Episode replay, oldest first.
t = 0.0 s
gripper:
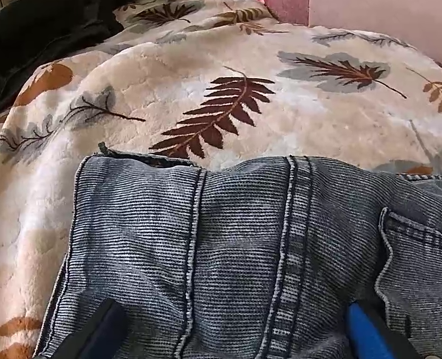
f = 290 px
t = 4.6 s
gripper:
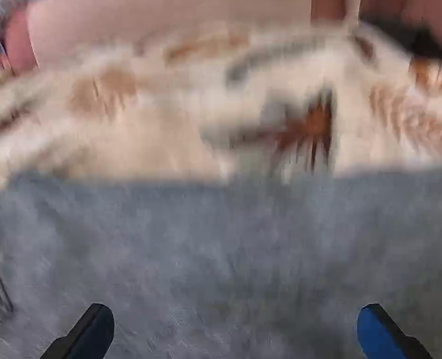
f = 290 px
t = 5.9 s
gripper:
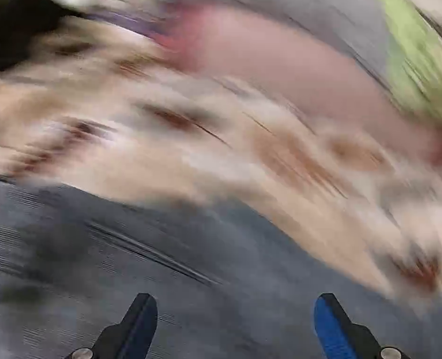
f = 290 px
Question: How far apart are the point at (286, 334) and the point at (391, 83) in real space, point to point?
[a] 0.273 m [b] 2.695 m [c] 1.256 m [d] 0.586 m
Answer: [d] 0.586 m

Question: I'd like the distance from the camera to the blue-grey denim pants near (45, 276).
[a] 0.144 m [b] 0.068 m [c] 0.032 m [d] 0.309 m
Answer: [a] 0.144 m

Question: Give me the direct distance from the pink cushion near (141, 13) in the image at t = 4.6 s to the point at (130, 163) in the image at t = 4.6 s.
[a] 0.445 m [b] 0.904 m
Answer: [a] 0.445 m

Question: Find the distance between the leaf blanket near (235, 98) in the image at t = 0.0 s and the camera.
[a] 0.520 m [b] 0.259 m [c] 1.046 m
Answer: [b] 0.259 m

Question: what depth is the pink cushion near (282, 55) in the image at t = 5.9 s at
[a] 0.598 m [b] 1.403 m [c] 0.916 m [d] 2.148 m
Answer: [a] 0.598 m

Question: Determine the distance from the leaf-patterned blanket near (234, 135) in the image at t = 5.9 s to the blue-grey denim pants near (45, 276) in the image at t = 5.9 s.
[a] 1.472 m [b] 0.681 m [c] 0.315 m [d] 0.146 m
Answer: [c] 0.315 m

